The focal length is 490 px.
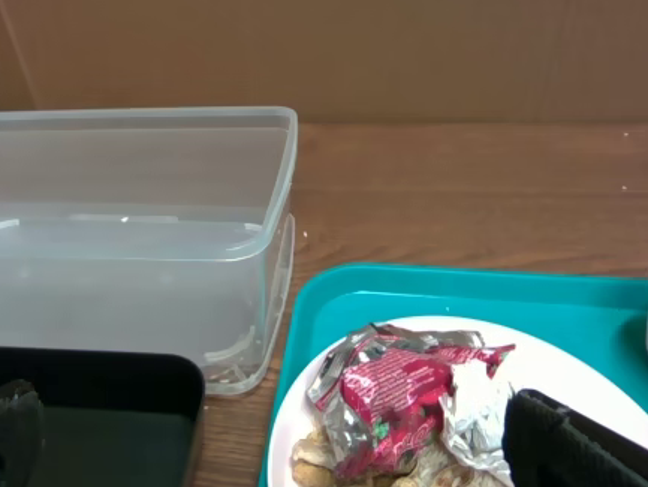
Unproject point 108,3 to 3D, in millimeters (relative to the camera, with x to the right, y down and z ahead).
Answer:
(-260, -290, 556)

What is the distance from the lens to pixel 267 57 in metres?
0.578

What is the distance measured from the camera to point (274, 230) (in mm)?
243

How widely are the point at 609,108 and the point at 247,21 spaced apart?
0.427 m

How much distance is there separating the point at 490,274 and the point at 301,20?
1.213 feet

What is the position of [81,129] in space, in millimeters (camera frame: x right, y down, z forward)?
(-199, -93, 379)

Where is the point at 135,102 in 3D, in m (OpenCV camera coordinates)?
(-0.253, -0.189, 0.626)

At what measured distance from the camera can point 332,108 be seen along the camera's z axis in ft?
1.995

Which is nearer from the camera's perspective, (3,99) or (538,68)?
(538,68)

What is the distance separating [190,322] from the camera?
26.1 centimetres

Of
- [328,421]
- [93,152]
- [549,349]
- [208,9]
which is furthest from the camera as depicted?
[208,9]

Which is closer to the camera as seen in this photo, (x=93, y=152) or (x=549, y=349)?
(x=549, y=349)

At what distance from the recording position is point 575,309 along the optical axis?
1.121ft

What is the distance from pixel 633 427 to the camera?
0.250 meters

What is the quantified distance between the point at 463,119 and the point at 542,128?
0.087 meters

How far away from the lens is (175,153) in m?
0.387

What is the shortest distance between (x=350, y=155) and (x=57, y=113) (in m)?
0.295

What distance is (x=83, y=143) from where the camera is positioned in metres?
0.387

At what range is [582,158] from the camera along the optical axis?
1.709 ft

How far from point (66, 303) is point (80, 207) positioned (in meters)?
0.200

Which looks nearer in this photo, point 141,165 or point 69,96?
point 141,165

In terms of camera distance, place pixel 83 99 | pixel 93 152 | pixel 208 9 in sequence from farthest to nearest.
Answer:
1. pixel 83 99
2. pixel 208 9
3. pixel 93 152

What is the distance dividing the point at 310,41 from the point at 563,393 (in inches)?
17.76
